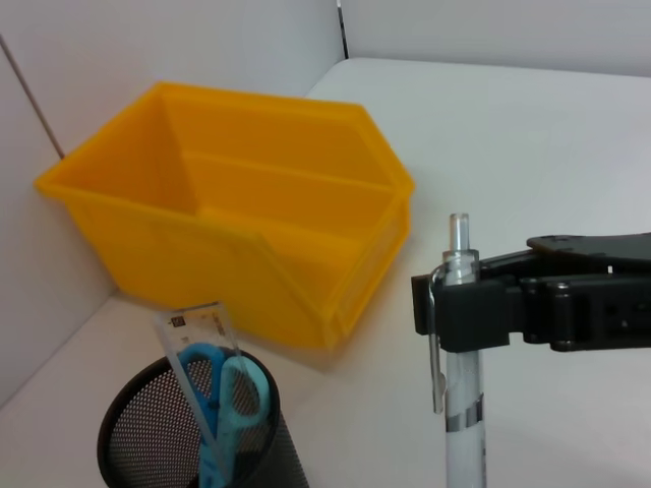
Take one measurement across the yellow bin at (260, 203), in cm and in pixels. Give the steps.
True span ≈ 23.7 cm
Opposite edges: (77, 148), (397, 249)
Span in the image = √((397 - 77)² + (249 - 148)²) = 336 px
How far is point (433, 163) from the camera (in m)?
0.559
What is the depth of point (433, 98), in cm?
64.0
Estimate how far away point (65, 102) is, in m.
0.428
